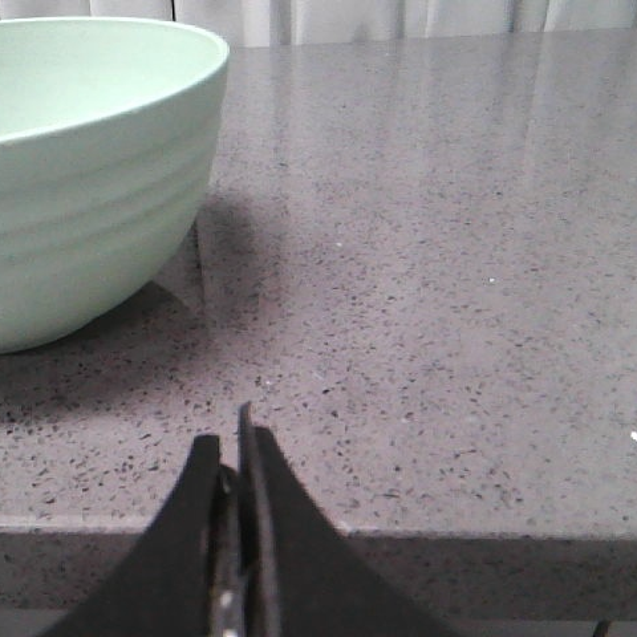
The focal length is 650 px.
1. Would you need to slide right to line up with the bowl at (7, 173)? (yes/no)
No
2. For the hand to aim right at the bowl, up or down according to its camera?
Up
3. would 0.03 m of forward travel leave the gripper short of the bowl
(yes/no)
Yes
